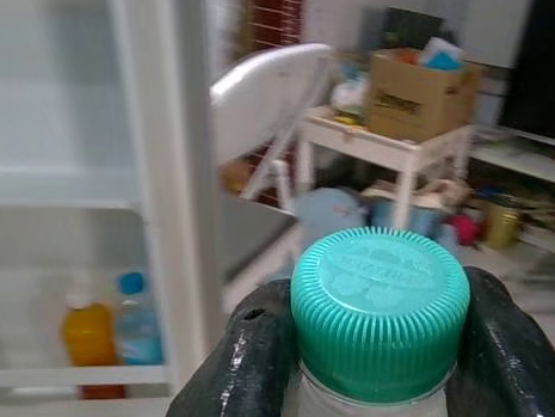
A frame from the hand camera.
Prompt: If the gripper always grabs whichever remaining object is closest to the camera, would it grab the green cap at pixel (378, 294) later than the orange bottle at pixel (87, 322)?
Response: no

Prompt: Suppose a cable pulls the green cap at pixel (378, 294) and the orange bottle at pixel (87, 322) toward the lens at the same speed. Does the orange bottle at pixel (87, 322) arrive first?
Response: no

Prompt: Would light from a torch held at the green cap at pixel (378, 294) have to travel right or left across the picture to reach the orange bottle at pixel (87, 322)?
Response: left

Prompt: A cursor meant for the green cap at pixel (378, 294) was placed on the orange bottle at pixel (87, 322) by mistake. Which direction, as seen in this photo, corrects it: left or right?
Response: right

